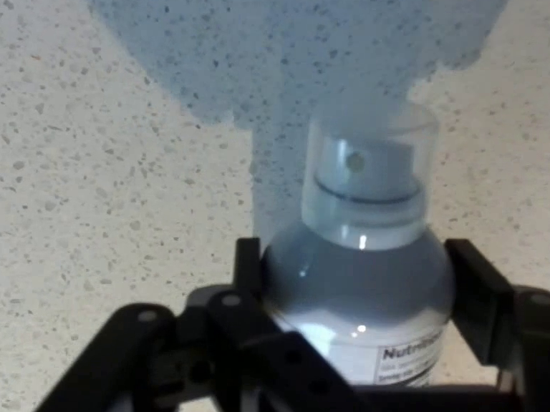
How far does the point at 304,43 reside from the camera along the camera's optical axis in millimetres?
243

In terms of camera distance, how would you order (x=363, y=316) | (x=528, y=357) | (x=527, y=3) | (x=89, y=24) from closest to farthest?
(x=528, y=357)
(x=363, y=316)
(x=89, y=24)
(x=527, y=3)

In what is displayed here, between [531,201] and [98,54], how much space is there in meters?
0.219

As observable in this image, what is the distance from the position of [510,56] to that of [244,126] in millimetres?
134

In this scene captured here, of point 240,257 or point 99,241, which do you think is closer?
point 240,257

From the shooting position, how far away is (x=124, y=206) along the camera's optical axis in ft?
0.769

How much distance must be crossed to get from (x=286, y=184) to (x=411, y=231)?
110 millimetres

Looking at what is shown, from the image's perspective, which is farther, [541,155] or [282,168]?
[541,155]

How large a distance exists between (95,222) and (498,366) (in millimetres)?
172

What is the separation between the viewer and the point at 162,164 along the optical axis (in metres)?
0.236

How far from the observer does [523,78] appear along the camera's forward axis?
10.32 inches

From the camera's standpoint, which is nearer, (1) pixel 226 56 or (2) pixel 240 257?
(2) pixel 240 257

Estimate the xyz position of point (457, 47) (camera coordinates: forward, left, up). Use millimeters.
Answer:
(255, -87, 75)

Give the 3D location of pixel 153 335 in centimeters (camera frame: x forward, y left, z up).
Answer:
(10.6, 2.5, -2.7)

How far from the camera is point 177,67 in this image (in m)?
0.235

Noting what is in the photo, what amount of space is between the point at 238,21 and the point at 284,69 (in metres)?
0.030

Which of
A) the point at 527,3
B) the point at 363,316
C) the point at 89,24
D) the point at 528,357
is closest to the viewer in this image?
the point at 528,357

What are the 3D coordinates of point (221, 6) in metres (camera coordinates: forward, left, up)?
(0.236, 0.024, 0.090)

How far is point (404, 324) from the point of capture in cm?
13.4

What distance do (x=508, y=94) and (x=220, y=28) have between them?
0.467ft

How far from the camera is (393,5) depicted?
249mm

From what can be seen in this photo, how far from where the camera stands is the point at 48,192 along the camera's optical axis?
22.9 cm

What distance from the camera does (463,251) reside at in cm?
15.4
